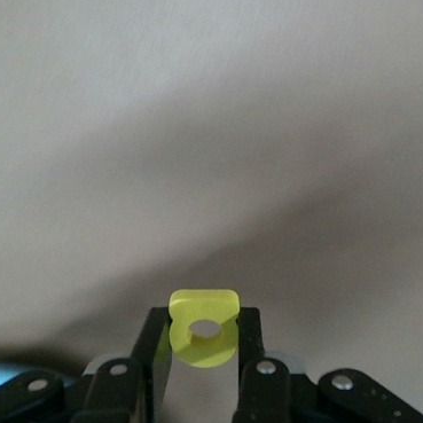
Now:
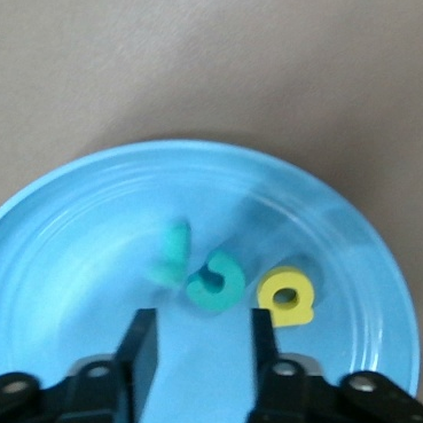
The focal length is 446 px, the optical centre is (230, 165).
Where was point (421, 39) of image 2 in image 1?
[290, 339]
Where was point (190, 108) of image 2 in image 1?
[83, 331]
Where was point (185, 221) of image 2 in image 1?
hidden
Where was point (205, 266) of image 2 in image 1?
out of view
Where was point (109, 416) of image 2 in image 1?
on the gripper
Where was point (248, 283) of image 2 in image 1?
out of view
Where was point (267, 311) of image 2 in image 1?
on the gripper
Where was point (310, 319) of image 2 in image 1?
out of view
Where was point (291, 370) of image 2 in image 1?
on the gripper
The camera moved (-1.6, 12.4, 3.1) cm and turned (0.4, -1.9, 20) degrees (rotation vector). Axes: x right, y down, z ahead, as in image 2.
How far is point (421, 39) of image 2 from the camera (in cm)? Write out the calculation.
Match in image 1: (290, 339)
Lens distortion: small
With the camera's turn undone = (290, 339) rotated by (-0.4, 1.9, -20) degrees = (362, 310)
Shift in y = 310 - 39 = 271 px
Pixels from centre = 310 - 165 = 145 px
Depth = (focal length · move down - pixels from centre · move ahead) / shift = (446 · 12.4 - 145 · 3.1) / 271 = (5530.4 - 449.5) / 271 = 5080.9 / 271 = 18.7 cm
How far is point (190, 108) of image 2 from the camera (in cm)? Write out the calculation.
Match in image 1: (83, 331)
Lens distortion: small
With the camera's turn undone = (83, 331) rotated by (-0.4, 1.9, -20) degrees = (164, 371)
Shift in y = 371 - 108 = 263 px
Pixels from centre = 371 - 165 = 206 px
Depth = (focal length · move down - pixels from centre · move ahead) / shift = (446 · 12.4 - 206 · 3.1) / 263 = (5530.4 - 638.6) / 263 = 4891.8 / 263 = 18.6 cm
